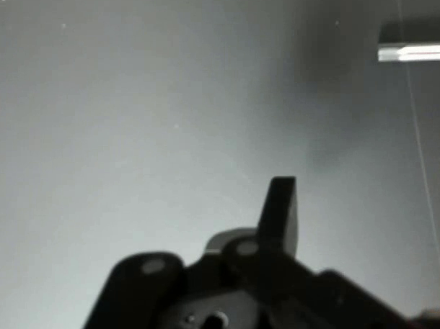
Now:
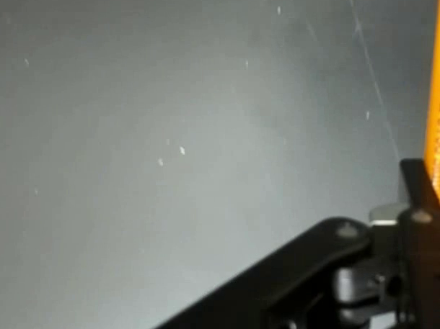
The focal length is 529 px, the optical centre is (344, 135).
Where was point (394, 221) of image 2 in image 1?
on the gripper
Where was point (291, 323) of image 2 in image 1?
on the gripper
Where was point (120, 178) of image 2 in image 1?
[159, 3]
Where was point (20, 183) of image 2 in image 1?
out of view
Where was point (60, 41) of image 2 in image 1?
out of view
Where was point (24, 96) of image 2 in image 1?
out of view
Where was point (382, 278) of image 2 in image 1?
on the gripper
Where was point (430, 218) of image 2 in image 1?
on the gripper
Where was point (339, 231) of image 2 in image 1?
on the gripper
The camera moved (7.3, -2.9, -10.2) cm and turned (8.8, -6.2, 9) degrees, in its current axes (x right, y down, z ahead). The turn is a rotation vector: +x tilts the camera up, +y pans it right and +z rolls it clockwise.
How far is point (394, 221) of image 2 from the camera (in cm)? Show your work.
Same point in image 1: it moves with the camera, so can't triangulate
Depth by eye ≈ 13.6 cm
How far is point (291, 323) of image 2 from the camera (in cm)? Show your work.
Same point in image 1: it moves with the camera, so can't triangulate
Depth by eye ≈ 10.1 cm
